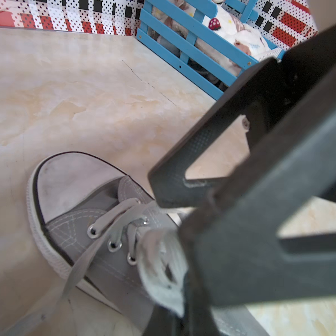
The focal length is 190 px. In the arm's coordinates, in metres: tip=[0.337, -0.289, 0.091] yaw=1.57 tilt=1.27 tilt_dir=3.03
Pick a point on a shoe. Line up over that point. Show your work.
Shoe: at (88, 230)
Spot straight below the gripper: (145, 306)
Error right in the picture ≈ -0.052 m
Error up in the picture ≈ 0.031 m
Picture right, in the arm's axes = (cos(yaw), sin(yaw)) = (cos(1.57), sin(1.57)) = (0.001, 1.000)
Picture up, in the arm's axes = (-sin(yaw), cos(yaw)) = (-1.000, 0.001)
Move = error right × picture right + error up × picture up = -0.052 × (0.001, 1.000) + 0.031 × (-1.000, 0.001) = (-0.031, -0.052) m
Target = tip + move = (0.337, -0.289) + (-0.031, -0.052) = (0.306, -0.341) m
Length of the move = √((-0.031)² + (-0.052)²) = 0.061 m
Lined up before the move (within 0.02 m)? 0.061 ≥ 0.02, so no
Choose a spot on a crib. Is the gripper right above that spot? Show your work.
Crib: at (187, 40)
Spot straight below the gripper: (145, 306)
Error right in the picture ≈ 0.018 m
Error up in the picture ≈ 0.427 m
Picture right, in the arm's axes = (cos(yaw), sin(yaw)) = (cos(1.57), sin(1.57)) = (0.001, 1.000)
Picture up, in the arm's axes = (-sin(yaw), cos(yaw)) = (-1.000, 0.001)
Move = error right × picture right + error up × picture up = 0.018 × (0.001, 1.000) + 0.427 × (-1.000, 0.001) = (-0.427, 0.018) m
Target = tip + move = (0.337, -0.289) + (-0.427, 0.018) = (-0.090, -0.271) m
Length of the move = √((-0.427)² + 0.018²) = 0.427 m
Lined up (within 0.02 m)? 0.427 ≥ 0.02, so no
